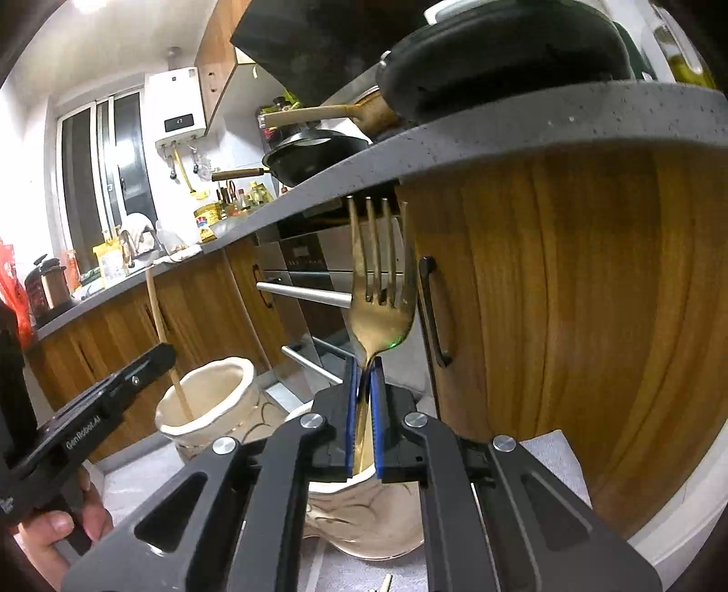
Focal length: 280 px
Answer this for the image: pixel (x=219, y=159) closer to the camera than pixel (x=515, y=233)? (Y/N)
N

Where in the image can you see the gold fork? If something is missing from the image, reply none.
(x=382, y=290)

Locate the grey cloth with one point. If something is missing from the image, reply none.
(x=559, y=460)

